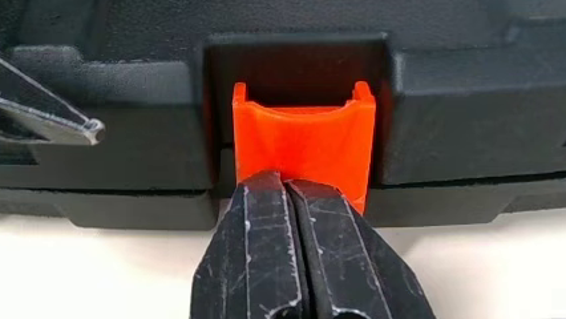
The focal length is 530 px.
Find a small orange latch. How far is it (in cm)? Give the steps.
Pixel: (308, 142)
Edge pixels: (235, 146), (371, 146)
Apparent size = 371 - 235 = 136 px
Physical size ~ 2.6 cm
Distance = focal length * physical size / apparent size = 530 * 2.6 / 136 = 10.1 cm
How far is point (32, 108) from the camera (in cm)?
8.7
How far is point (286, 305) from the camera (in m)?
0.061
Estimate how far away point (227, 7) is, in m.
0.106
